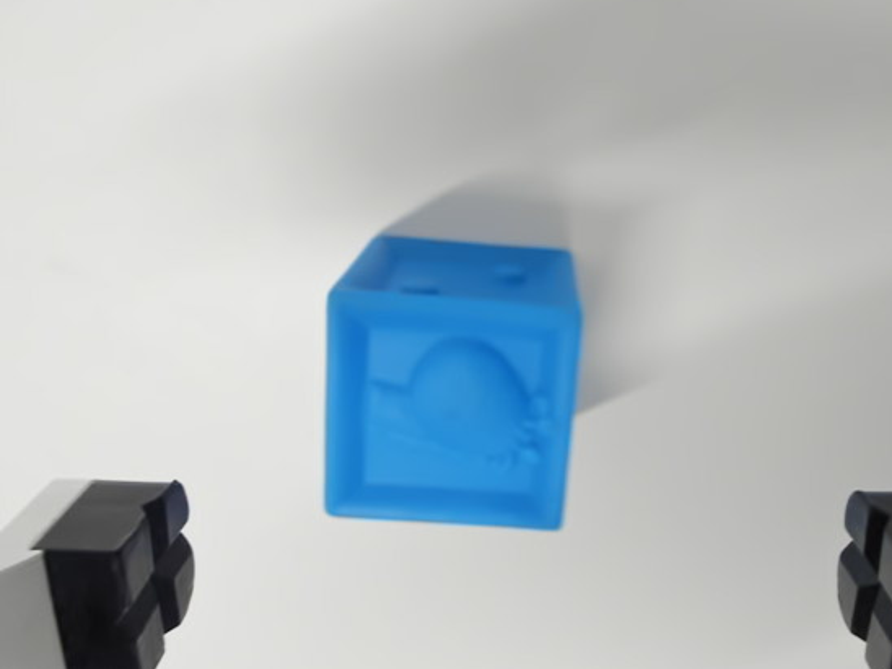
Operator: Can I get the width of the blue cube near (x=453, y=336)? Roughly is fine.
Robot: Close to 5 cm.
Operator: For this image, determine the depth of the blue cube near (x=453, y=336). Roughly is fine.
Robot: The depth is 17 cm.
